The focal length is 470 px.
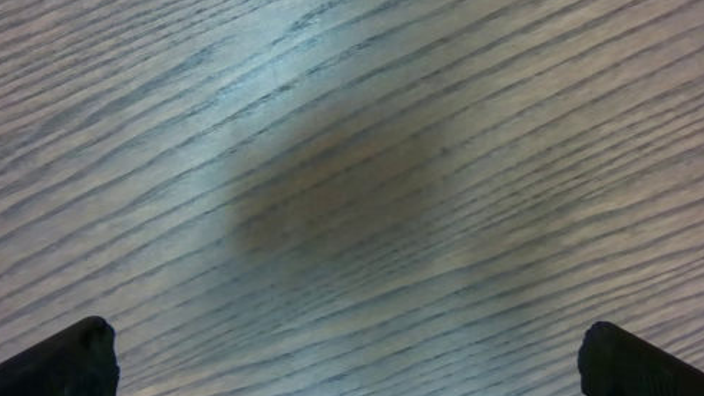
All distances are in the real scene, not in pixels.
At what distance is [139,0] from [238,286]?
12.0 centimetres

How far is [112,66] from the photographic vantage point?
179 mm

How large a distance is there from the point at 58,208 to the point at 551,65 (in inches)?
8.22

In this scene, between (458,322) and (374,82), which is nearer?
(374,82)

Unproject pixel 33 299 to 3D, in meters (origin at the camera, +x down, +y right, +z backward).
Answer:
(0.042, -0.133, -0.197)

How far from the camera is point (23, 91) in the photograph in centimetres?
17.9

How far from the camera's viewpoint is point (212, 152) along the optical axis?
0.614 feet

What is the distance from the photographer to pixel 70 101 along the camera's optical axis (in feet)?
0.59

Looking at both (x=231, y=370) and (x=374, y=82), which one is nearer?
(x=374, y=82)

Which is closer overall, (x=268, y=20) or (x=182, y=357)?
(x=268, y=20)

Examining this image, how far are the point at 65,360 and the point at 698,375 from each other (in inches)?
3.98

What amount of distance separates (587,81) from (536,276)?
8.5cm

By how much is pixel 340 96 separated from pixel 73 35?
4.13 inches

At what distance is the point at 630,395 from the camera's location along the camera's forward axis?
0.08m

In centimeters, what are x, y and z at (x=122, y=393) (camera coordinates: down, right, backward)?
(8.5, -10.0, -20.7)

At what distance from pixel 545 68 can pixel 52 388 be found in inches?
7.36

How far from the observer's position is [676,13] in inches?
7.21

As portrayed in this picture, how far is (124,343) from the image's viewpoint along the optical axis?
203mm

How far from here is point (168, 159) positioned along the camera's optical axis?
0.614 ft

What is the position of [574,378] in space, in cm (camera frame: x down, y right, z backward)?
(8.2, 10.2, -21.5)

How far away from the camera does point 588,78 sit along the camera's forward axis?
18.7 cm
